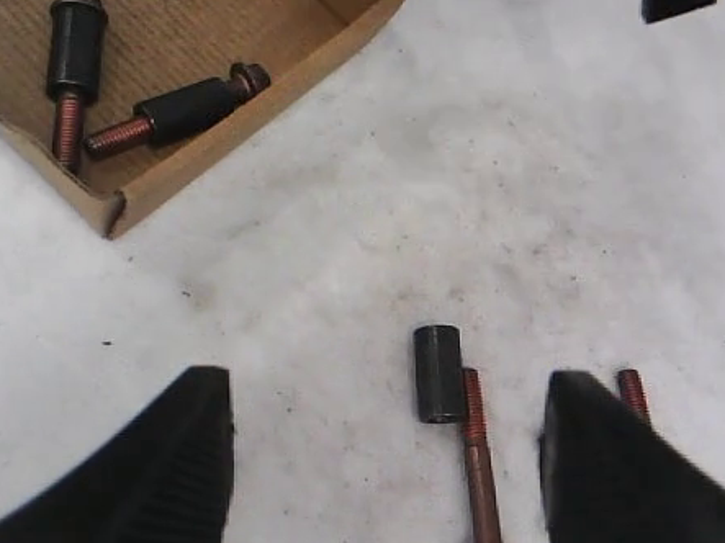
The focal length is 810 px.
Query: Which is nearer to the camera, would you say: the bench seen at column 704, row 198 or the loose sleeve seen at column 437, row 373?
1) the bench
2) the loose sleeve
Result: 2) the loose sleeve
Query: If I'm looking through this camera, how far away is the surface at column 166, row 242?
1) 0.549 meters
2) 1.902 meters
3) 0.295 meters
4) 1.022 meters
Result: 3) 0.295 meters
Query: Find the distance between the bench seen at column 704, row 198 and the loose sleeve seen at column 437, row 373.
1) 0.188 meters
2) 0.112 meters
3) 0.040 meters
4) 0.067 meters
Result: 1) 0.188 meters
